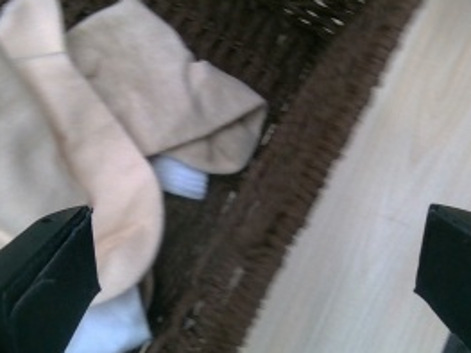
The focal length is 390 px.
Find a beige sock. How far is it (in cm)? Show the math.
Pixel: (190, 113)
Opposite edges: (78, 27), (246, 160)
Apparent span = sqrt((246 - 78)**2 + (160 - 27)**2) = 214 px
Actual span ~ 11.5 cm
Distance = focal length * actual span / apparent span = 390 * 11.5 / 214 = 21.0 cm
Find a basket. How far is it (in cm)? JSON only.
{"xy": [301, 38], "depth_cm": 24.8}
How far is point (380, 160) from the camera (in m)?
0.26
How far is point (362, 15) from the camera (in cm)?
18.7
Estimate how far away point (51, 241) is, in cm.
7.6
